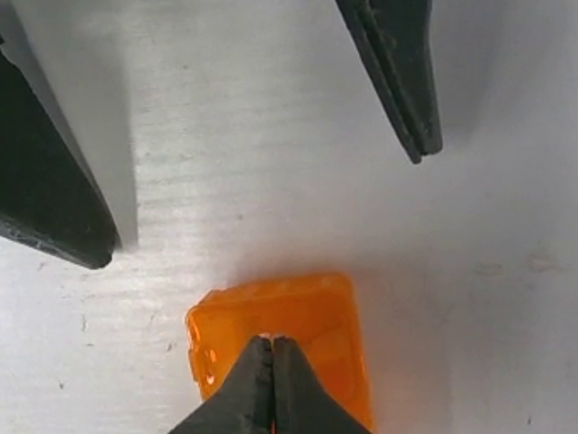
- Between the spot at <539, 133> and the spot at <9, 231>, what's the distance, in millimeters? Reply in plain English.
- The spot at <539, 133> and the spot at <9, 231> sit about 122 mm from each other.
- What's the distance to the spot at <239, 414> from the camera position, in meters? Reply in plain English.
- The distance from the camera to the spot at <239, 414> is 0.094 m.
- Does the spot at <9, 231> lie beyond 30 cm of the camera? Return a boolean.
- false
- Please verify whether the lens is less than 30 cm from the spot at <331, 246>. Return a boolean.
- true
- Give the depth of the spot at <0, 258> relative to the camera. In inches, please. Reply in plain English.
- Relative to the camera, the spot at <0, 258> sits at a depth of 7.2 in.
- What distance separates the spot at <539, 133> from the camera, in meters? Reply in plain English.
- Seen from the camera, the spot at <539, 133> lies at a depth of 0.156 m.
